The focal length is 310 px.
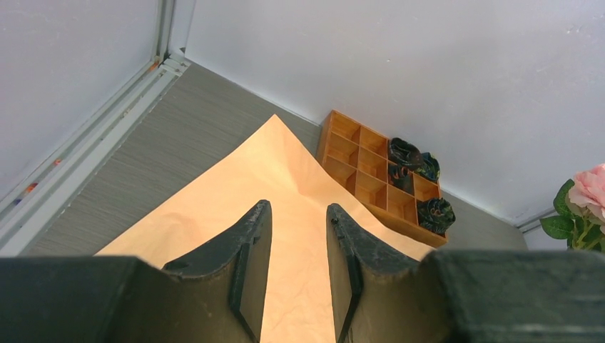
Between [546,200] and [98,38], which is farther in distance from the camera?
[546,200]

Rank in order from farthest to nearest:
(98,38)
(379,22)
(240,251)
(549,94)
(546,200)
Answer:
(546,200) → (549,94) → (379,22) → (98,38) → (240,251)

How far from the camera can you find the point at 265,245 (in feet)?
0.39

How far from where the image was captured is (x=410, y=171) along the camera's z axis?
78.9cm

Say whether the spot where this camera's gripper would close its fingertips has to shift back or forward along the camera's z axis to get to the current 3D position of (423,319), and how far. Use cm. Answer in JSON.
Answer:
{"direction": "back", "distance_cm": 11.1}

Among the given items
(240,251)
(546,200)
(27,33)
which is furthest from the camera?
(546,200)

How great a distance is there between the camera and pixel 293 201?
0.64 m

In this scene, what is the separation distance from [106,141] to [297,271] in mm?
413

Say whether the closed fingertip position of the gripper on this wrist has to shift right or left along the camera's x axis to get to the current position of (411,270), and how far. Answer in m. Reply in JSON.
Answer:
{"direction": "right", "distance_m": 0.017}

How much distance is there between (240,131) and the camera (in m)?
0.69

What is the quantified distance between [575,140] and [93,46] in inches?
41.75

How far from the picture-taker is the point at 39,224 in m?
0.43

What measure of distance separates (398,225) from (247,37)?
1.801 feet

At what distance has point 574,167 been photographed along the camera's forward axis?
31.91 inches

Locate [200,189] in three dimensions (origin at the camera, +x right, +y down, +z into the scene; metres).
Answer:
(-0.182, 0.029, 0.553)

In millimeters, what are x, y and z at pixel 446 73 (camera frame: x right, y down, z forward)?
(326, -226, 690)

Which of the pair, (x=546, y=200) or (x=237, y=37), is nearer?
(x=237, y=37)

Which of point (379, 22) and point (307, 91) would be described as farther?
point (307, 91)

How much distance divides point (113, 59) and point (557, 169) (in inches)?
43.25

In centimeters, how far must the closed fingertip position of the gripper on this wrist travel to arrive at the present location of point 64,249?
43.1

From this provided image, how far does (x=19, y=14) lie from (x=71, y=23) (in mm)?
88

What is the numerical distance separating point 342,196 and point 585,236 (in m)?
0.38

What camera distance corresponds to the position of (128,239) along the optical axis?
0.46m

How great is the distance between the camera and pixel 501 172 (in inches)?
34.02

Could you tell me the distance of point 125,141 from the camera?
0.55 meters

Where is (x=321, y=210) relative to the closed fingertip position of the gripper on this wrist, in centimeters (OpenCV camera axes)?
(4.3, 6.0, 50.5)

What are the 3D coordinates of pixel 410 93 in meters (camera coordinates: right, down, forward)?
(0.261, -0.193, 0.741)
